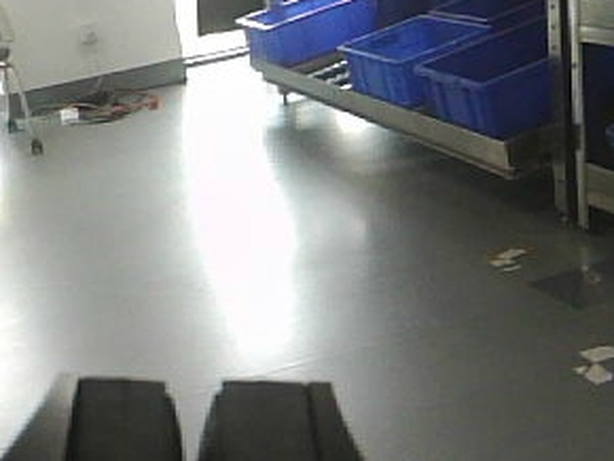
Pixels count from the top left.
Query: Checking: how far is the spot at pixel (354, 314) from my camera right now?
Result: 2.392 m
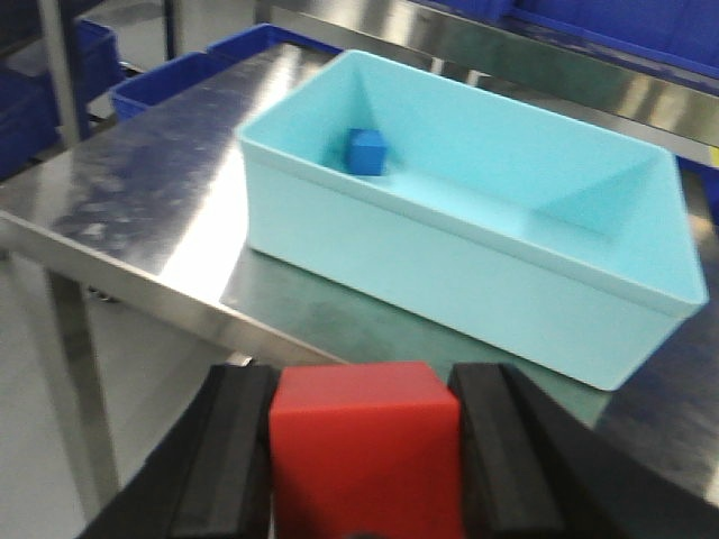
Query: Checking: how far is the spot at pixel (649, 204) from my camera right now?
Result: 0.472 m
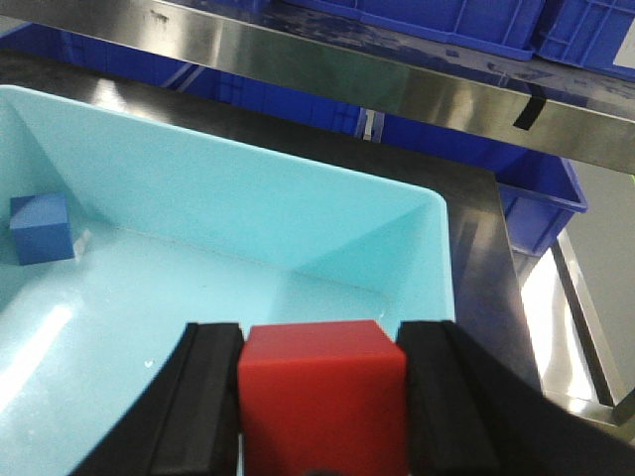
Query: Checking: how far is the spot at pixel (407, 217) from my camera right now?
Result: 0.351 m
